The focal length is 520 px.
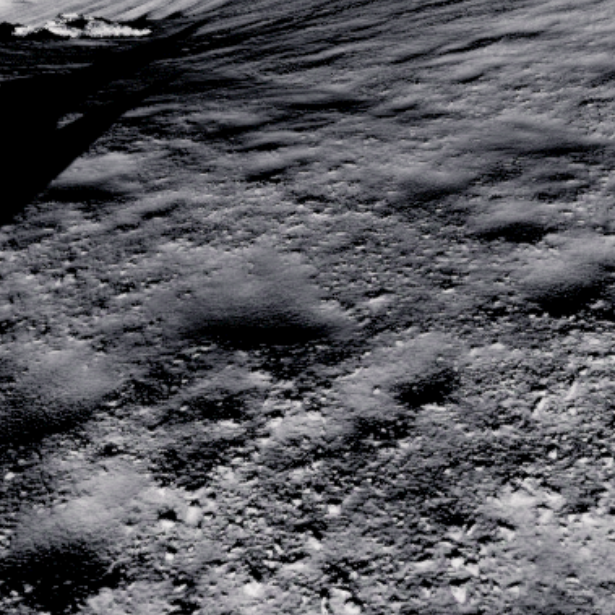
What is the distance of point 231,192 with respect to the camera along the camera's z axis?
6331 millimetres

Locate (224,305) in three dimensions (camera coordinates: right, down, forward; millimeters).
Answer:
(-696, -31, 4542)

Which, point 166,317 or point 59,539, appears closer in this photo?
point 59,539

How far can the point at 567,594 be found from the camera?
2.40 metres

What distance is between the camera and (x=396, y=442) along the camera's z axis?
10.3ft

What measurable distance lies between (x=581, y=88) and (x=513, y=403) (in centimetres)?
586

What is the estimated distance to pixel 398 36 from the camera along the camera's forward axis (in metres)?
11.3

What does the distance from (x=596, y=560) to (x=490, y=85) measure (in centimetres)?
726

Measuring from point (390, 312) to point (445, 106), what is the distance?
4.96 meters

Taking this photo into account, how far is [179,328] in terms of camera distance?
4.41 m

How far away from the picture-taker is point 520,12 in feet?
33.9

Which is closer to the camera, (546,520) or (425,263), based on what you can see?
(546,520)

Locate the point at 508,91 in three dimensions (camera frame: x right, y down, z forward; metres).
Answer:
(3.05, -3.27, 7.43)

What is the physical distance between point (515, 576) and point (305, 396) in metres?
1.59

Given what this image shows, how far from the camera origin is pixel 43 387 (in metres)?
4.15

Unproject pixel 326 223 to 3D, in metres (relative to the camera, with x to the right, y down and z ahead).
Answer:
(0.22, -0.90, 5.39)

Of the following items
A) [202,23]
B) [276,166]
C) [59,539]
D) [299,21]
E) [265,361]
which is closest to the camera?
[59,539]

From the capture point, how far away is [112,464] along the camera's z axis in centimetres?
348

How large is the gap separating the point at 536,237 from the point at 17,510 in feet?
14.3

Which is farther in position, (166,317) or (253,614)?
(166,317)

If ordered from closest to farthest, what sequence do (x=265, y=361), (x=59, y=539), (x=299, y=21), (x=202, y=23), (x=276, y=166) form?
1. (x=59, y=539)
2. (x=265, y=361)
3. (x=276, y=166)
4. (x=299, y=21)
5. (x=202, y=23)

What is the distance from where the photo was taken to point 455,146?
6.37 meters

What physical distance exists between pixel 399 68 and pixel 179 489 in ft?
28.6
